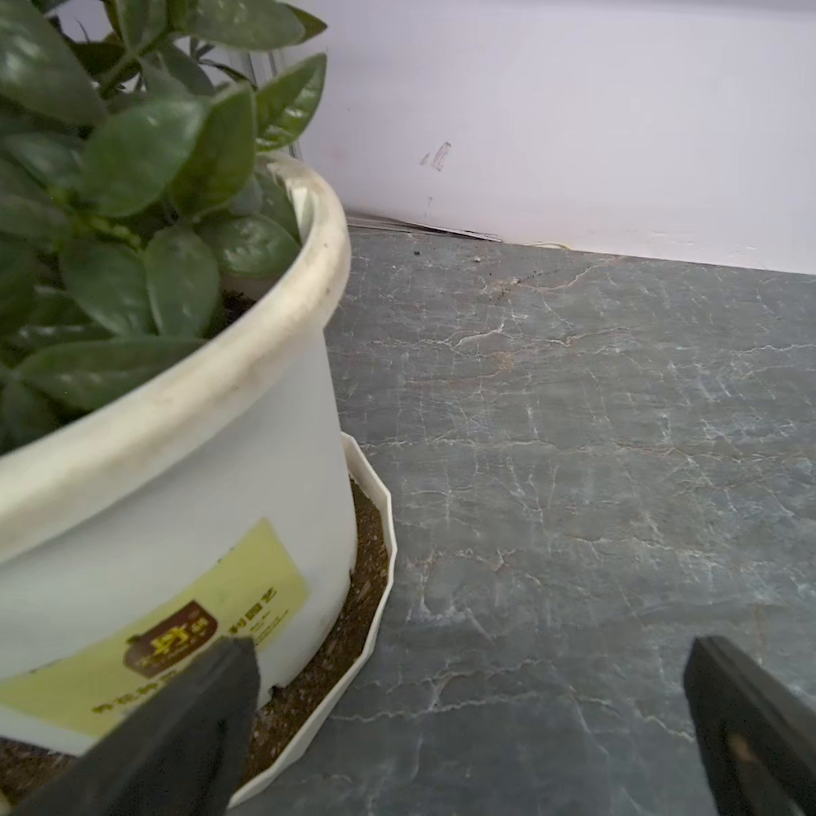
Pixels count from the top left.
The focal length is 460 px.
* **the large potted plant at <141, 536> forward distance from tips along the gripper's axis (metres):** 0.006
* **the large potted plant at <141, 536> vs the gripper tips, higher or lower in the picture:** higher
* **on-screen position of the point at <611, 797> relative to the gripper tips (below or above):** below
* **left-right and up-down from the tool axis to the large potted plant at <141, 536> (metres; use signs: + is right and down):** -0.062, -0.026
